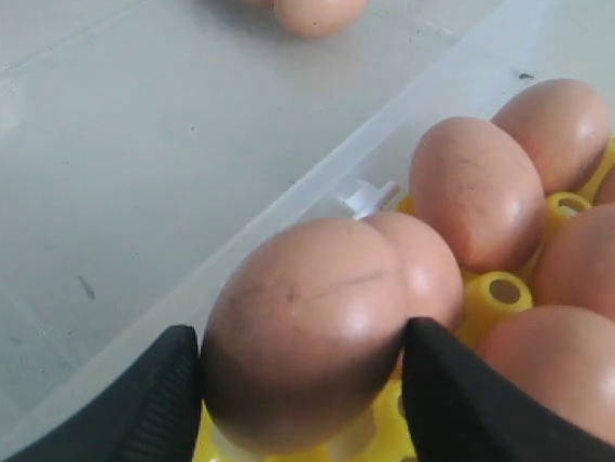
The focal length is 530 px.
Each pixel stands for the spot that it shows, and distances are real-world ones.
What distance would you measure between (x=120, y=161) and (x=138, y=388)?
0.20 meters

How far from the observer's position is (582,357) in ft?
0.41

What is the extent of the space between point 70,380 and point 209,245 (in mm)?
75

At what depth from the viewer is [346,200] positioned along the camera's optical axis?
0.624 ft

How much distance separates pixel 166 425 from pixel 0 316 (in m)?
0.15

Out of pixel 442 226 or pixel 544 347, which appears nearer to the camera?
pixel 544 347

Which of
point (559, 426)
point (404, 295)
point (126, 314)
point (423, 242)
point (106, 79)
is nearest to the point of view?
point (559, 426)

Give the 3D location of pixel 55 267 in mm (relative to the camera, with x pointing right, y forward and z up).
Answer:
(-107, 224, -15)

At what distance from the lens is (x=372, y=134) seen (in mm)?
186

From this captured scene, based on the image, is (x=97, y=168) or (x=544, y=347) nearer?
(x=544, y=347)

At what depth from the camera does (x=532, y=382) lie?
5.03 inches

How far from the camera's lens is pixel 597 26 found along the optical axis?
1.119 ft

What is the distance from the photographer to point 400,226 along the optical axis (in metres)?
0.15

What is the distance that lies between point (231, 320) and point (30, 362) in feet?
0.42

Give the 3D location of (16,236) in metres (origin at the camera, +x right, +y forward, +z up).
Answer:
(-0.128, 0.233, -0.003)

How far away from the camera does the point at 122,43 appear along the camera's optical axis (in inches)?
12.75

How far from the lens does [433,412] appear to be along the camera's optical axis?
100mm

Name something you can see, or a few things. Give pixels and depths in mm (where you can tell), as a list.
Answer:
- yellow tray (499, 294): 169 mm
- clear box (304, 192)
